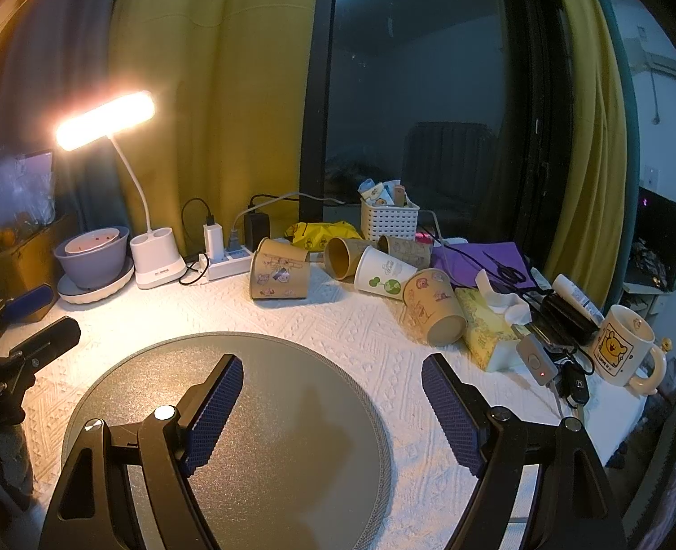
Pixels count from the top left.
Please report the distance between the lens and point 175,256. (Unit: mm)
Approximately 462mm
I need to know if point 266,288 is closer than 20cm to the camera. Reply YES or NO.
NO
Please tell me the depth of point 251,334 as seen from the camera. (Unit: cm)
Approximately 32.2cm
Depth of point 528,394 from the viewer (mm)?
Approximately 237mm
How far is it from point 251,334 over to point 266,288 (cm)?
Approximately 7.4cm
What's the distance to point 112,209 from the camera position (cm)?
Approximately 39.2cm
